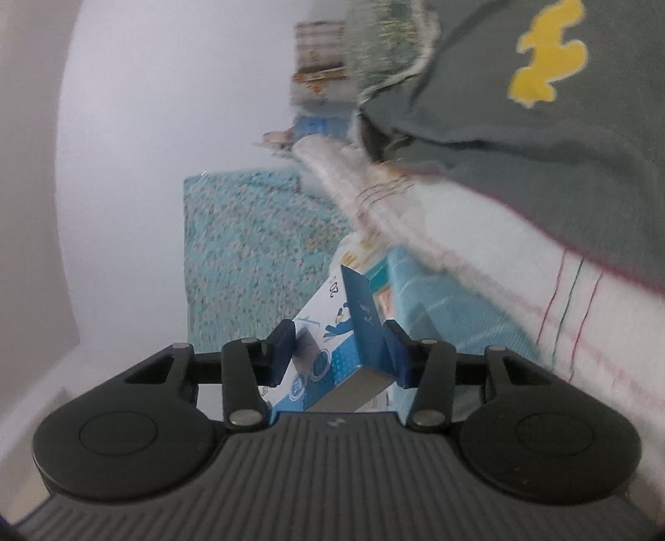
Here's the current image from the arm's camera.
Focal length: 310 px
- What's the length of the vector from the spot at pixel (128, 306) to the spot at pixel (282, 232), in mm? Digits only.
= 1304
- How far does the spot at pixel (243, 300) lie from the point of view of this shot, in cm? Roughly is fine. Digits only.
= 192
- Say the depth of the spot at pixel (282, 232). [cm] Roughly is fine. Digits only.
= 180
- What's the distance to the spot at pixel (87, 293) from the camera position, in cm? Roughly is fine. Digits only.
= 182
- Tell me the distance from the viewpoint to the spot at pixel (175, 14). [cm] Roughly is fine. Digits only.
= 136
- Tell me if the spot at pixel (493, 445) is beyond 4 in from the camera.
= no
